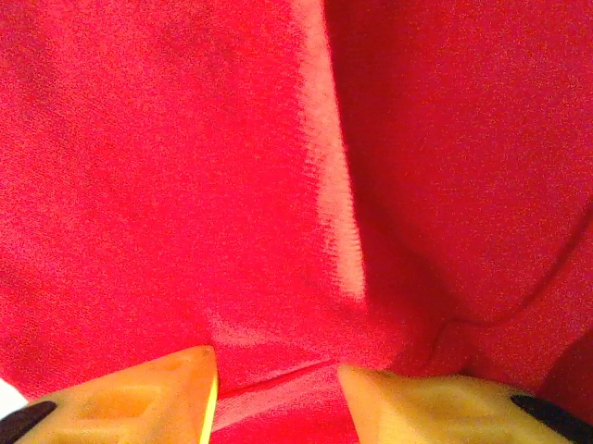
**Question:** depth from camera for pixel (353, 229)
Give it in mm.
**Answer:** 70 millimeters

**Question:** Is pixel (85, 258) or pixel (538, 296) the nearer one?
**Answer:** pixel (538, 296)

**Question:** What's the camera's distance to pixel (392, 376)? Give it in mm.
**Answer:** 74 millimeters

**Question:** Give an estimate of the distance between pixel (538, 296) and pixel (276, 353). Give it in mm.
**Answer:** 56 millimeters

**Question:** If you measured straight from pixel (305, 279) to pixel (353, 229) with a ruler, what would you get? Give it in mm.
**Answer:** 17 millimeters

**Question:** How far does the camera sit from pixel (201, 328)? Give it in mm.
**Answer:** 93 millimeters

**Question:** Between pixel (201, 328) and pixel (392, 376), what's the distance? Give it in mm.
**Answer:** 48 millimeters

